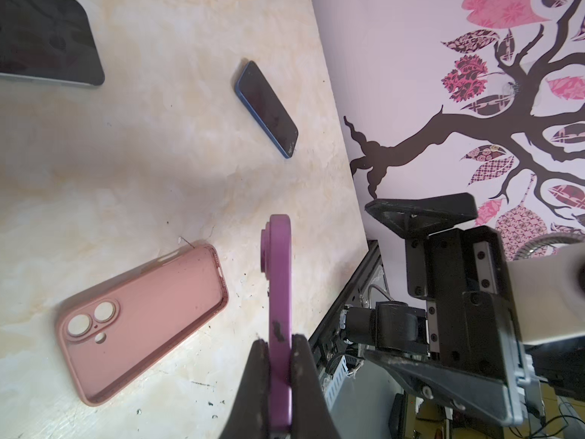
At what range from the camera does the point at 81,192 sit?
19.6cm

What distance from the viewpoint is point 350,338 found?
0.507 meters

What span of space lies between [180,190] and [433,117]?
610 millimetres

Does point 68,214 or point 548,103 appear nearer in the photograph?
point 68,214

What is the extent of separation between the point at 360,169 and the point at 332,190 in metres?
0.209

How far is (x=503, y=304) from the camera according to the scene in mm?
183

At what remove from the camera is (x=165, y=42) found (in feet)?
0.891

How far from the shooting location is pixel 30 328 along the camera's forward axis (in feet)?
0.546

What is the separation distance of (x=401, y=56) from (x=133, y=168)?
648 millimetres

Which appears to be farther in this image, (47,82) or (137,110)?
(137,110)

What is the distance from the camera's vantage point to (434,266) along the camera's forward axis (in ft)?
0.754

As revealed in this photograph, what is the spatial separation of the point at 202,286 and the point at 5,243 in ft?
0.530

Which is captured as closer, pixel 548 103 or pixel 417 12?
pixel 548 103

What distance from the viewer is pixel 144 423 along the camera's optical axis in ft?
0.723

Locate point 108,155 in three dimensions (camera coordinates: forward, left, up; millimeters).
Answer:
(215, 166, 54)

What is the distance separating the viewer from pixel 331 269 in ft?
1.754

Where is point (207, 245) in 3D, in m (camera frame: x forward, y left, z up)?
(0.288, 0.099, -0.027)

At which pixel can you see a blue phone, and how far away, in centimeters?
[266,108], 39.8 centimeters
